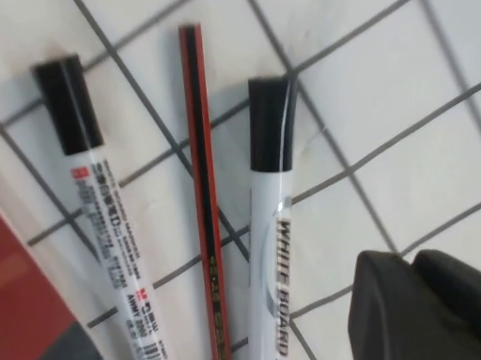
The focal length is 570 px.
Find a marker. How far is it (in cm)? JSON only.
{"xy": [272, 97], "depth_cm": 18.1}
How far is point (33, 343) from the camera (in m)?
0.22
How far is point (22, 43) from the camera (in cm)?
19.0
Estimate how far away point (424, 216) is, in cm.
20.8
